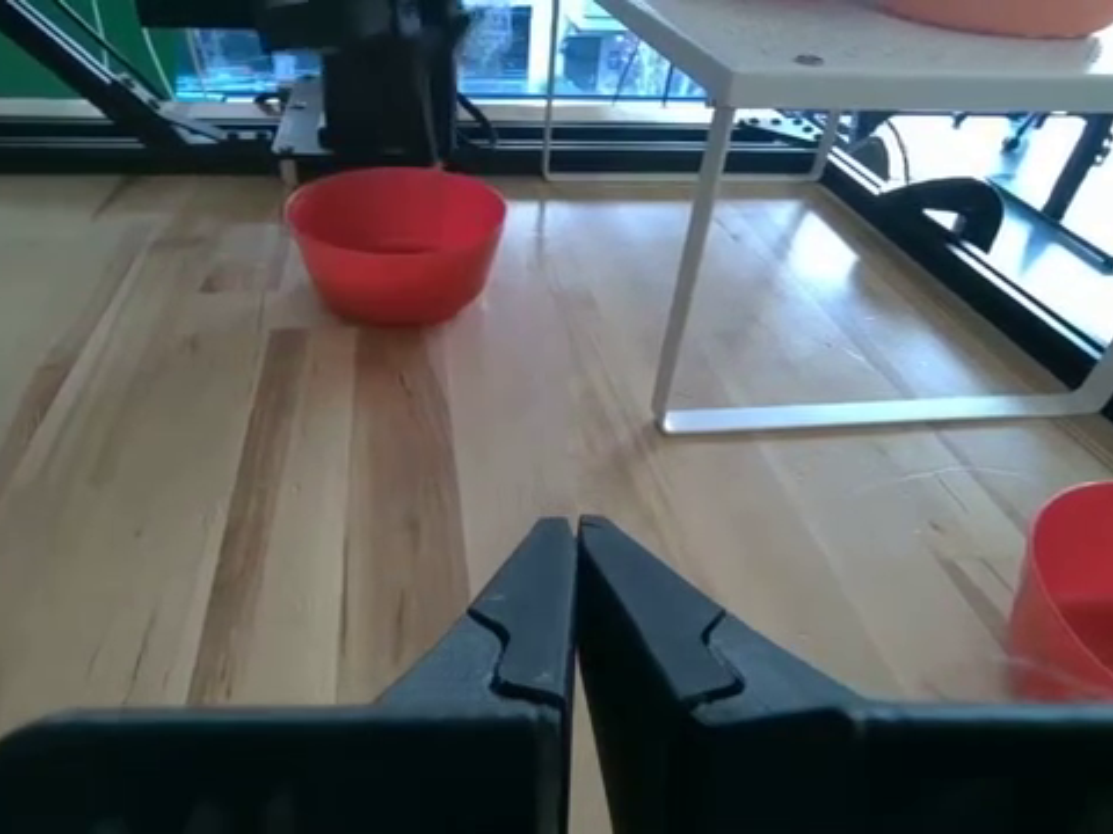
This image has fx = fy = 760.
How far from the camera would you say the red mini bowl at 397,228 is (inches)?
Depth: 17.3 inches.
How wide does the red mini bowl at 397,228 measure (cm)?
I'd say 9.5 centimeters.
